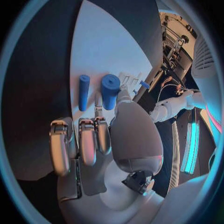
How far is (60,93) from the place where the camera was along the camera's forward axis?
0.239 feet

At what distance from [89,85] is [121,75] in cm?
8.0

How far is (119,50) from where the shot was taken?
0.299ft

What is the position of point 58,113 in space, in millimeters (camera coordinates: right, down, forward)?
(-90, 3, 87)

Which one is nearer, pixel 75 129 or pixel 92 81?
pixel 92 81

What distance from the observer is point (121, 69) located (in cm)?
12.7

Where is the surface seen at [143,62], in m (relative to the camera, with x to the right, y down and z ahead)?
(0.109, -0.133, 0.172)

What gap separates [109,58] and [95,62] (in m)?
0.024

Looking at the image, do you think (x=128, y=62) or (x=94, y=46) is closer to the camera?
(x=94, y=46)

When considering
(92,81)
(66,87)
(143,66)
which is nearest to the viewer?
(66,87)

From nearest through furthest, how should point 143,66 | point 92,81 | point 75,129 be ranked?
point 92,81 → point 75,129 → point 143,66

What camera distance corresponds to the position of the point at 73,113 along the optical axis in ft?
0.361

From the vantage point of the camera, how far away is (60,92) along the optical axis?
70 millimetres

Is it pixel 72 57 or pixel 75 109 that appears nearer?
pixel 72 57

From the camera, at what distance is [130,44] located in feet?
0.311

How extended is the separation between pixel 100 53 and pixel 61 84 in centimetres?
6.4

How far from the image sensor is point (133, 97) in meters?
0.369

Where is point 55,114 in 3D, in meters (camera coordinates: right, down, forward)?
(-0.095, 0.004, 0.084)

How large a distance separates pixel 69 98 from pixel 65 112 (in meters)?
0.027

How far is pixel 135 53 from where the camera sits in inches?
4.72

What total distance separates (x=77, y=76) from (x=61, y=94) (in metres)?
0.032

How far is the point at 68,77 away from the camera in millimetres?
68

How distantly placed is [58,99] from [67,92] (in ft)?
0.056
